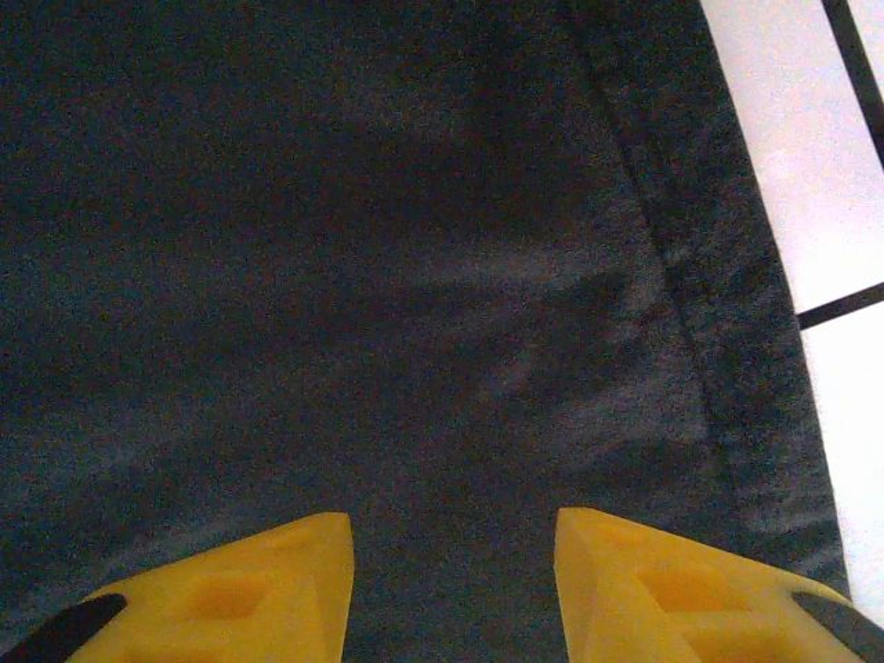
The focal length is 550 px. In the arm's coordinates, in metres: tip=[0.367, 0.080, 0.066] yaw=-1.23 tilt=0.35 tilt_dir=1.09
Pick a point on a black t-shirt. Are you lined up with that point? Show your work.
Black t-shirt: at (388, 249)
Where the gripper would land: (500, 427)
Error right in the image ≈ -0.028 m
Error up in the image ≈ 0.046 m
Image right, in the arm's axes = (cos(yaw), sin(yaw)) = (cos(-1.23), sin(-1.23)) = (0.334, -0.942)
Image up, in the arm's axes = (-sin(yaw), cos(yaw)) = (0.942, 0.334)
Move = error right * image right + error up * image up = -0.028 * (0.334, -0.942) + 0.046 * (0.942, 0.334) = (0.034, 0.042) m
Goal = tip + move = (0.367, 0.080) + (0.034, 0.042) = (0.401, 0.122) m
Length of the move = sqrt(0.034^2 + 0.042^2) = 0.054 m
Lined up (within 0.02 m)? 0.054 >= 0.02, so no
